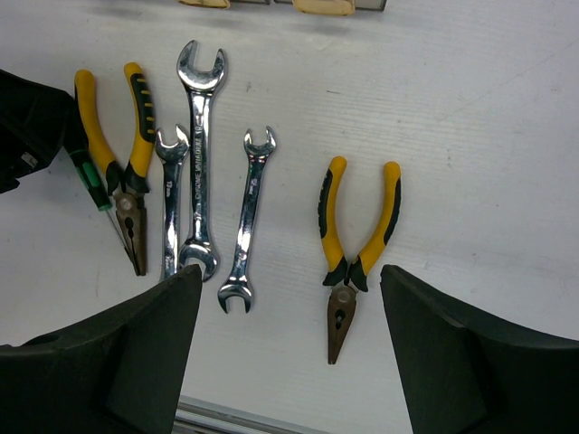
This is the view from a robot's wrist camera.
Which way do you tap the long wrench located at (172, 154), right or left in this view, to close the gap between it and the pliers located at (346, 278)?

right

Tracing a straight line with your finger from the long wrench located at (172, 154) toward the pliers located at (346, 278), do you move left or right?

right

